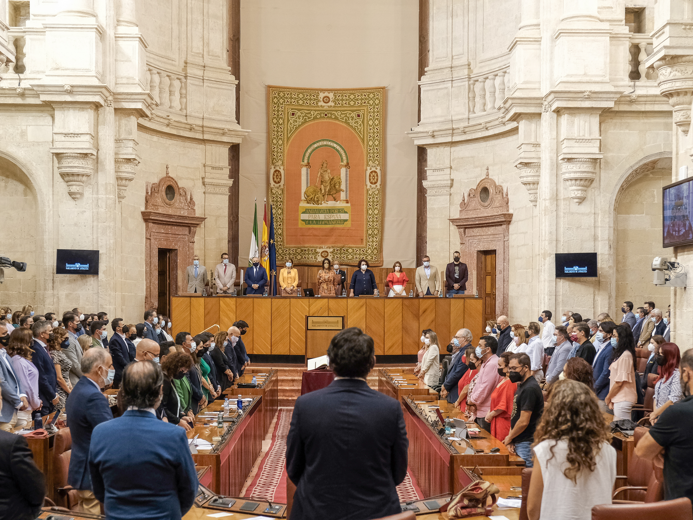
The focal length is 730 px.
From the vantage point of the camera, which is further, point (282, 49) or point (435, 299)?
point (282, 49)

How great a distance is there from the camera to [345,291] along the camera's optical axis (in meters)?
16.8

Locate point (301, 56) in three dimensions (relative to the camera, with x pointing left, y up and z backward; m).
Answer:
(1.10, 4.97, -17.76)

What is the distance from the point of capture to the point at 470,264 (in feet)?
53.9

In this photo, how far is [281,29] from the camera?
58.2 feet

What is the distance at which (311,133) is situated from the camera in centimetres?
1790

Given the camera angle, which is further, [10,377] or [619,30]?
[619,30]

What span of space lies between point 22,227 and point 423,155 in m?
9.02

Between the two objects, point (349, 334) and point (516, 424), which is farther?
point (516, 424)

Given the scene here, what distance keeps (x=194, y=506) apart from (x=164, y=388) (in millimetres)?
1919

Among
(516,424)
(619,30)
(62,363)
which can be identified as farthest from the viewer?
(619,30)

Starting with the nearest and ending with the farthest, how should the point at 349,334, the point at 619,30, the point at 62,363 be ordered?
the point at 349,334 → the point at 62,363 → the point at 619,30

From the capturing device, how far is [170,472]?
108 inches

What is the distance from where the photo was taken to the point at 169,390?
230 inches

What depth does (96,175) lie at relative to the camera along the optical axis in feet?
42.2

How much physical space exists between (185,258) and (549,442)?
13899 millimetres

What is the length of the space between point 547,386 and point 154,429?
5569 mm

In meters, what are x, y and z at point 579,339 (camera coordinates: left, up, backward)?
(-2.63, -0.90, -8.22)

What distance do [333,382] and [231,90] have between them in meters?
14.8

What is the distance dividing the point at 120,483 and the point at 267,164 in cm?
1535

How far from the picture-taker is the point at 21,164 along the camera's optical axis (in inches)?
494

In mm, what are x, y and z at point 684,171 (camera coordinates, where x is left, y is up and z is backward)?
(-3841, 1008, -8267)

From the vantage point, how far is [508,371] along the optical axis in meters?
5.71
